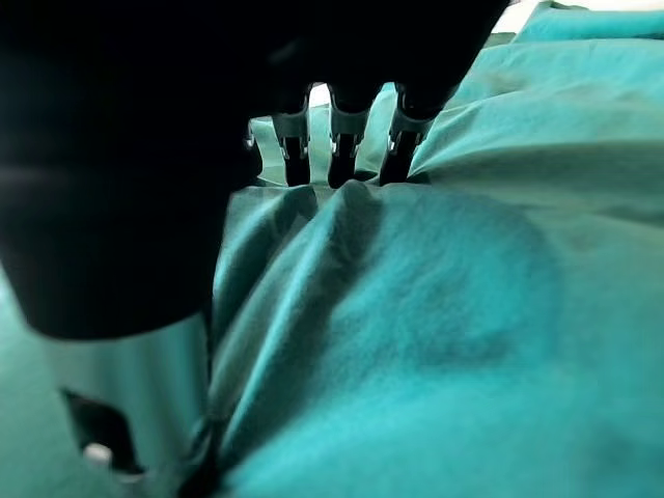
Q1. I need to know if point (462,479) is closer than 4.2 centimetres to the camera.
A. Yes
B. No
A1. B. No

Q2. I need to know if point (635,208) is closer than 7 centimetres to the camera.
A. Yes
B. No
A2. B. No

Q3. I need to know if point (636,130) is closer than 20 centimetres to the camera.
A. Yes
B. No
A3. A. Yes

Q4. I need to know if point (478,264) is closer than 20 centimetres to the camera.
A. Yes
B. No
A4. A. Yes

